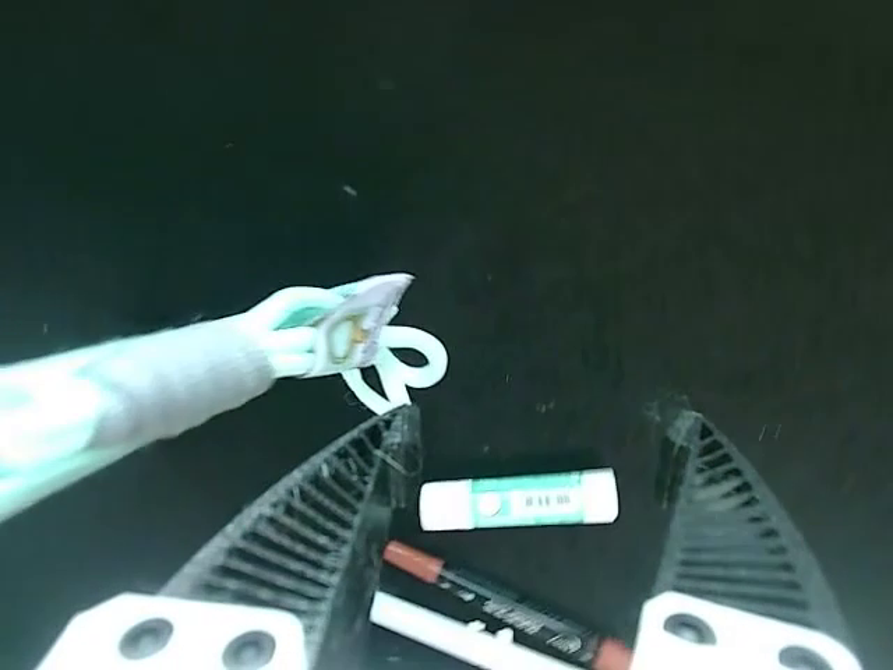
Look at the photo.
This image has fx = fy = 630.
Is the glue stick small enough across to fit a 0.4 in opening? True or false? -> false
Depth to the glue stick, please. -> 10.7 in
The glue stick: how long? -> 3.4 in
